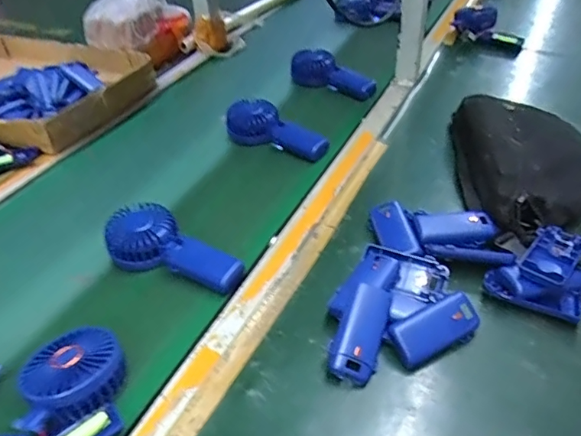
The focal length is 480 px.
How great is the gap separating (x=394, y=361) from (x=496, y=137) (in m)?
0.352

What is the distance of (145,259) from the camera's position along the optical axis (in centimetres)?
57.8

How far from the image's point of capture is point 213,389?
448 mm

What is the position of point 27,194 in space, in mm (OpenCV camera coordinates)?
(-397, -35, 723)

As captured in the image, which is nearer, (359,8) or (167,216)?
(167,216)

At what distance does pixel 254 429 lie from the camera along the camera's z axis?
421 mm

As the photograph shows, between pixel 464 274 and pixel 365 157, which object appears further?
pixel 365 157

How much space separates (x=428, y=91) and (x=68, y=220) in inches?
27.31

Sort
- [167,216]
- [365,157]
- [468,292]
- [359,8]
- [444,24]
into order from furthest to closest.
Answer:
[359,8]
[444,24]
[365,157]
[167,216]
[468,292]

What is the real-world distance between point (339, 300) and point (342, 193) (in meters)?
0.213

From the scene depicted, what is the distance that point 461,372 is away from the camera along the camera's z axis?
0.464 m

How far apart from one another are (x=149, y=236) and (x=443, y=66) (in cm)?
75.8

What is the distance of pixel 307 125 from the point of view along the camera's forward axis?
2.963ft

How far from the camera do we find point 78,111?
81.9 cm

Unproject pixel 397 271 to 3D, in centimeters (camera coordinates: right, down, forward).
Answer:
(11.6, 5.8, 52.0)

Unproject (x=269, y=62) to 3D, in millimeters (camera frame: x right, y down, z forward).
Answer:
(-44, -328, 1012)

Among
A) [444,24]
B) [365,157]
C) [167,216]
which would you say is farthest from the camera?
[444,24]

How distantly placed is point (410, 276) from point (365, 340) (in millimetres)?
110

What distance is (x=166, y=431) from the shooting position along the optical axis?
0.421 m

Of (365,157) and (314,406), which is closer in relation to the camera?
(314,406)

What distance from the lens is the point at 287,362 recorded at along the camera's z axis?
476mm

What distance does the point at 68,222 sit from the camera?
688 millimetres

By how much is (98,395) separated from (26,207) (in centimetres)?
39.2
